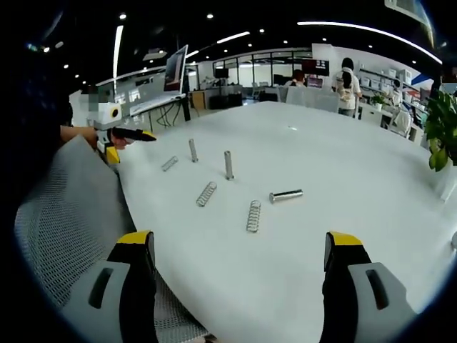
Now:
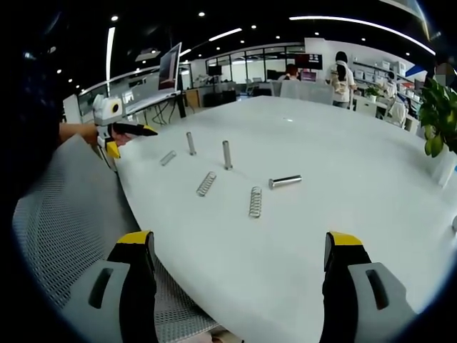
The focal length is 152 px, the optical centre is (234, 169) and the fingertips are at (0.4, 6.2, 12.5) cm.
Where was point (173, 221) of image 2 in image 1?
[172, 231]
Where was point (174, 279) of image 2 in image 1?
[170, 287]
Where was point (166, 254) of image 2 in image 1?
[166, 257]
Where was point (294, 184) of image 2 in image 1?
[295, 198]
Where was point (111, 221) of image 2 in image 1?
[111, 224]
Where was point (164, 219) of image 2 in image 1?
[163, 228]
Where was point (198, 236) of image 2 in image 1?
[196, 247]
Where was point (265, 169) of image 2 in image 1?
[267, 181]
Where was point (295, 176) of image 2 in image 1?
[297, 190]
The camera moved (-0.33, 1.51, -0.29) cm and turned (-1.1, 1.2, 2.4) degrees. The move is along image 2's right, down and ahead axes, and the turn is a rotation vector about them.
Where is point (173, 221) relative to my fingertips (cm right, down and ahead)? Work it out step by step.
Same point in image 1: (172, 231)
Lens distortion: too large to triangulate
Estimated depth ≈ 20.6 cm
Right of the camera ≈ -9.2 cm
Down from the camera ≈ 7.9 cm
From the fingertips = (right, down, depth) − fingertips = (-9.2, 7.9, 20.6) − (0.4, 6.2, 12.5) = (-9.6, 1.7, 8.1) cm
Would closing now pinch that exact spot? no
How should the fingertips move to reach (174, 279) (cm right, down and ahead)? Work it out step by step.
Same point in image 1: (170, 287)
Lens distortion: too large to triangulate
Estimated depth ≈ 13.2 cm
Right of the camera ≈ -7.0 cm
Down from the camera ≈ 12.7 cm
From the fingertips = (right, down, depth) − fingertips = (-7.0, 12.7, 13.2) − (0.4, 6.2, 12.5) = (-7.4, 6.5, 0.7) cm
Would closing now pinch that exact spot? no
